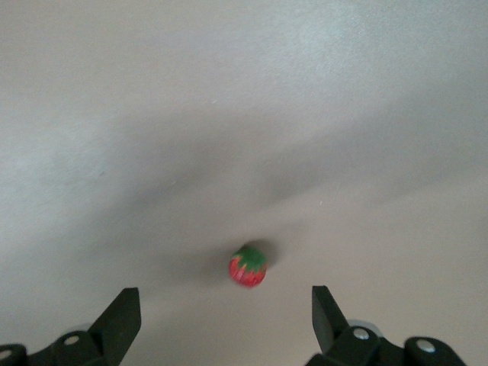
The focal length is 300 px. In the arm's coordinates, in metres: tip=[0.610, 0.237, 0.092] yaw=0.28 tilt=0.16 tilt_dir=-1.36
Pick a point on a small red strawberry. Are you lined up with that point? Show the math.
Small red strawberry: at (248, 261)
Where the gripper would land: (233, 223)
Offset right in the picture ≈ 0.012 m
Offset up in the picture ≈ -0.026 m
Picture right, in the arm's axes = (cos(yaw), sin(yaw)) = (cos(0.28), sin(0.28)) = (0.961, 0.276)
Picture up, in the arm's axes = (-sin(yaw), cos(yaw)) = (-0.276, 0.961)
Move = offset right × picture right + offset up × picture up = 0.012 × (0.961, 0.276) + (-0.026) × (-0.276, 0.961) = (0.019, -0.022) m
Target = tip + move = (0.610, 0.237) + (0.019, -0.022) = (0.629, 0.215) m
Length of the move = √(0.019² + (-0.022)²) = 0.029 m
Lined up (within 0.02 m)? 0.029 ≥ 0.02, so no
